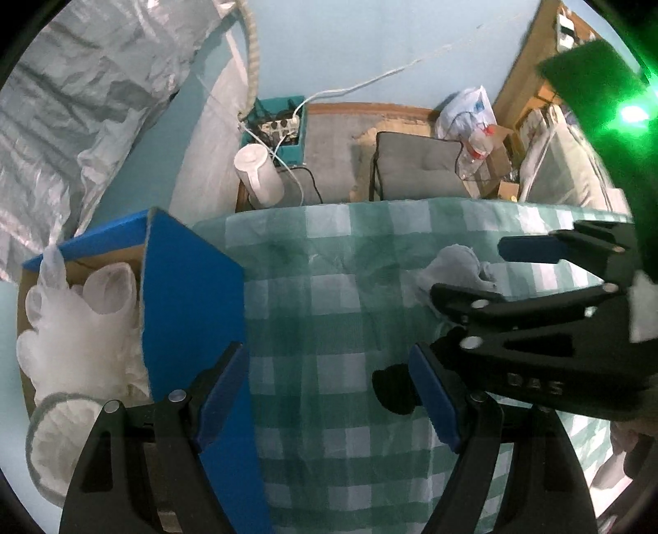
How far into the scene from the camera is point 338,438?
0.165 meters

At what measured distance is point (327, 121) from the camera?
106.5 cm

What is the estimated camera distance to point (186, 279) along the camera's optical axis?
0.361 ft

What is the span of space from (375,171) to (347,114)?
55.7cm

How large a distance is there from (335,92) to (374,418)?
123.7 cm

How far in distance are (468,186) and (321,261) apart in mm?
1065

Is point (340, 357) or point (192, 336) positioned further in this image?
point (340, 357)

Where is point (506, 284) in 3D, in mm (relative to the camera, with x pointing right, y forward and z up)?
(157, 180, -7)

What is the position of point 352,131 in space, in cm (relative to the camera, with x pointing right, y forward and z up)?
(11.9, 104.6, 68.3)

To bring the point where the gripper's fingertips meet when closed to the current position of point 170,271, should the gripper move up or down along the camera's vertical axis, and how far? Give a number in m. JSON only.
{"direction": "up", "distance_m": 0.037}

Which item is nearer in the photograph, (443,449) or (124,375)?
(124,375)

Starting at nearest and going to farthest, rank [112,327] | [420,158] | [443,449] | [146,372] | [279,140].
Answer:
[146,372]
[112,327]
[443,449]
[420,158]
[279,140]

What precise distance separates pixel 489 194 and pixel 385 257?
1.000 metres

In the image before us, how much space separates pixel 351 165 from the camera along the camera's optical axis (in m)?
1.006

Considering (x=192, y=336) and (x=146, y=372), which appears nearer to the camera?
(x=146, y=372)

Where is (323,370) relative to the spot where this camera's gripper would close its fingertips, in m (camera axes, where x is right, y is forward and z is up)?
(-0.002, 0.047, -0.034)

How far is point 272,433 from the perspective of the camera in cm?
16.8

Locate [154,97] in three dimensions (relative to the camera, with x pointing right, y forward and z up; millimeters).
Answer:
(-265, 245, 277)

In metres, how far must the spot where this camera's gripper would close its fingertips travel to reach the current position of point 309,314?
0.058

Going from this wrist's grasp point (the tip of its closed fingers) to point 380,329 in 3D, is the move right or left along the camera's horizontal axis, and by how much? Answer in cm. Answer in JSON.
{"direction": "right", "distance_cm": 4.0}

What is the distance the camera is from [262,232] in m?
0.201

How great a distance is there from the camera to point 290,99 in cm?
97.5

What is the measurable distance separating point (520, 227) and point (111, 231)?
1.026 ft

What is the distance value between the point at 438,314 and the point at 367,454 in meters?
0.124

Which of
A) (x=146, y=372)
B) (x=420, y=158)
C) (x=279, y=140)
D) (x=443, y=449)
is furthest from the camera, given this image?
(x=279, y=140)

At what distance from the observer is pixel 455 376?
0.081 m

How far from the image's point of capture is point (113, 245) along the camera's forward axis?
10.6cm
